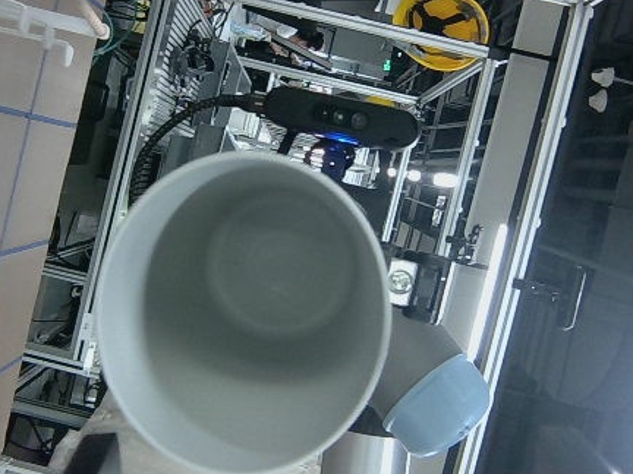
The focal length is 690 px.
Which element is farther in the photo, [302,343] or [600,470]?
[302,343]

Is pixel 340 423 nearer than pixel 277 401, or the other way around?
pixel 340 423

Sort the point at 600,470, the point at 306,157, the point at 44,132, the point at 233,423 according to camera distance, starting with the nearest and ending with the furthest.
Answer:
the point at 600,470
the point at 233,423
the point at 306,157
the point at 44,132

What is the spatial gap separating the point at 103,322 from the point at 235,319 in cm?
7.3

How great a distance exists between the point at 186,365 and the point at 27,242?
112.1cm

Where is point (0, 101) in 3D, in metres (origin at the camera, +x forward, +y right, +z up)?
(0.988, -0.471, 0.202)

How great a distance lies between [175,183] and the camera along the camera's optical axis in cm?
17.3

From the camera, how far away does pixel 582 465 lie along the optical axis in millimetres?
148

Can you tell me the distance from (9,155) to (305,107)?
0.849 m

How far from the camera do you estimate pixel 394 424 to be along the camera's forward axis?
51.2 centimetres

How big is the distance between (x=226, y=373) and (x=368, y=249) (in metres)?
0.069

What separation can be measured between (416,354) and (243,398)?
282mm

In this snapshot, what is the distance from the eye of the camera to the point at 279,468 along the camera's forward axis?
0.184m

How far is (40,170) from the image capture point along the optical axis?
1.201m

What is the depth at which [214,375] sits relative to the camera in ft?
0.736

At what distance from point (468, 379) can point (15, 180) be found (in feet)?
2.927

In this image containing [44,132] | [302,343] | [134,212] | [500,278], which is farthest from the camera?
[500,278]

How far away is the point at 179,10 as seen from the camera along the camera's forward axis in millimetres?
2012

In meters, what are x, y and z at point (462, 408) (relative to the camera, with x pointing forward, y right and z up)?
(0.486, 0.100, -0.118)

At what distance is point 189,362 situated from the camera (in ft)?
0.722

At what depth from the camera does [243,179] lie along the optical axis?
7.85 inches

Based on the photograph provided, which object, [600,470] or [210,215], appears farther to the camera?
[210,215]

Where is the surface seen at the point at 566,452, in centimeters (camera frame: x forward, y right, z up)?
(15.0, 5.2, -4.5)
